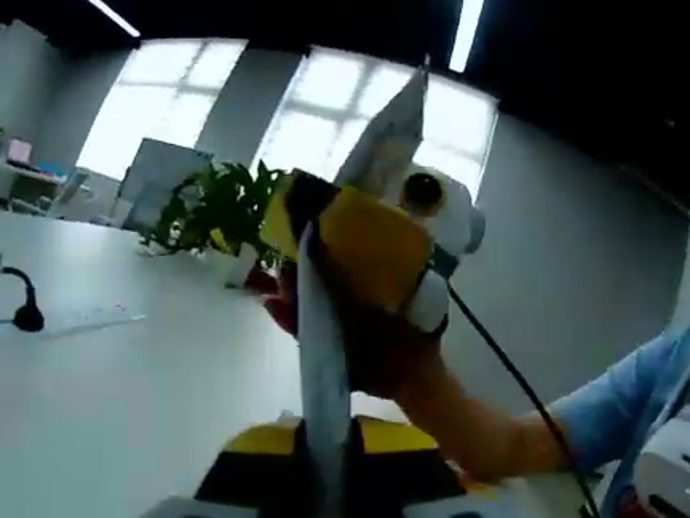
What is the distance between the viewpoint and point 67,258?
0.475m

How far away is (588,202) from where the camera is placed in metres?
2.213

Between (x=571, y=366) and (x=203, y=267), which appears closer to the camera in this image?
(x=203, y=267)

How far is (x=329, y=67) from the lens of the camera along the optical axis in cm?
266.4

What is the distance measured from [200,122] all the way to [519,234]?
2.896 m

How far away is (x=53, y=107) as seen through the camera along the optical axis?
117.98 inches

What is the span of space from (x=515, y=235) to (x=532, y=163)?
626 mm

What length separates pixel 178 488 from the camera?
159 millimetres

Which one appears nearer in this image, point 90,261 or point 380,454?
point 380,454

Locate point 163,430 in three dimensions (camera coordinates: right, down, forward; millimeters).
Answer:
(-140, 133, 209)

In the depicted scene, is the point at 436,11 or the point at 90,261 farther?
the point at 436,11

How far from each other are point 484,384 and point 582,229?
1.454 m

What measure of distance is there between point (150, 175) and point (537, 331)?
11.062ft

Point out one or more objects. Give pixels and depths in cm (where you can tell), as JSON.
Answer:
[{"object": "white table", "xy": [8, 413]}, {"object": "toothpaste tube", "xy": [321, 365], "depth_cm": 10.2}, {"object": "green plant", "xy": [226, 203], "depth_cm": 86.5}, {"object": "blue sleeve", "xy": [641, 395]}, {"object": "windows", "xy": [297, 125]}]

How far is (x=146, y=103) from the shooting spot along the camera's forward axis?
2.869 meters

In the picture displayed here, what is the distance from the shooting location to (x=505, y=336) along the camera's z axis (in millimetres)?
2255

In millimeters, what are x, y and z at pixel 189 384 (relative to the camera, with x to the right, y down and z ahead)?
(-158, 128, 301)

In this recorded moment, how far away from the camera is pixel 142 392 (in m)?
0.244
